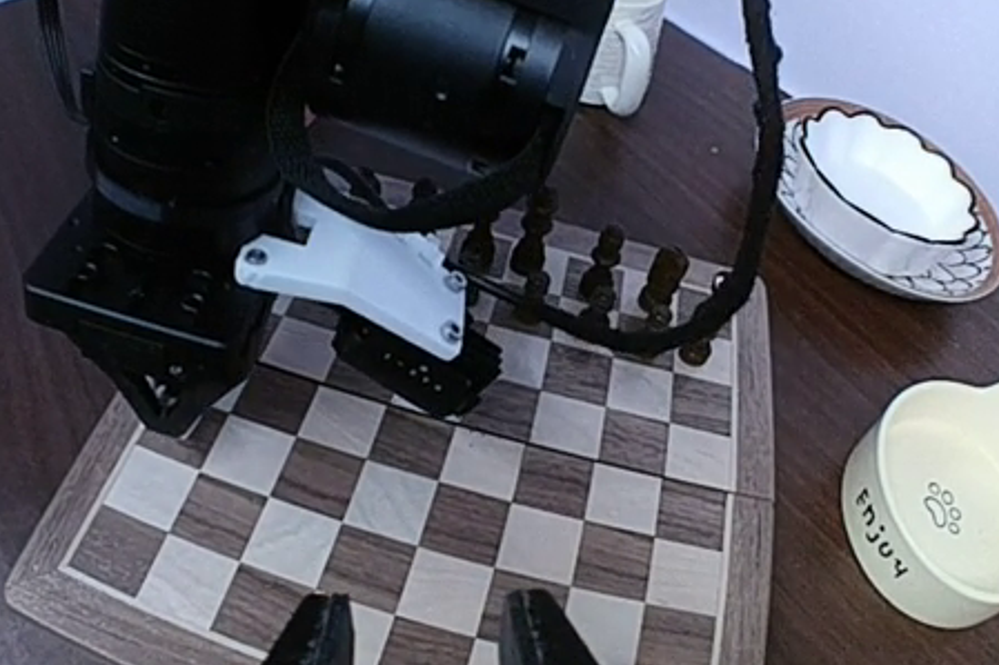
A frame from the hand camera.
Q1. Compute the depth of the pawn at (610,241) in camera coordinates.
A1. 35.0cm

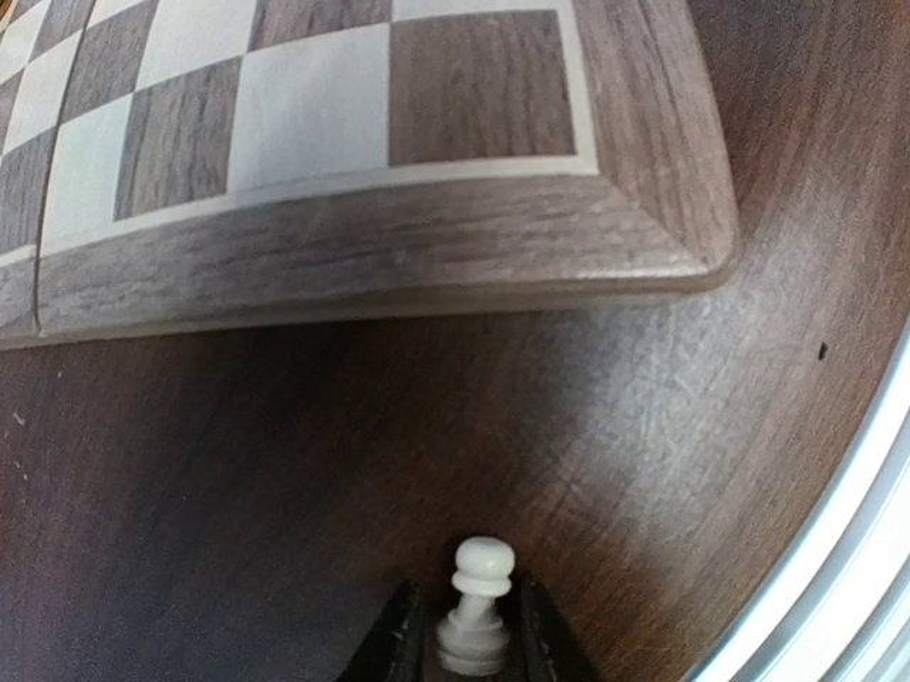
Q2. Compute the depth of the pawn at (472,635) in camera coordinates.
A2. 9.1cm

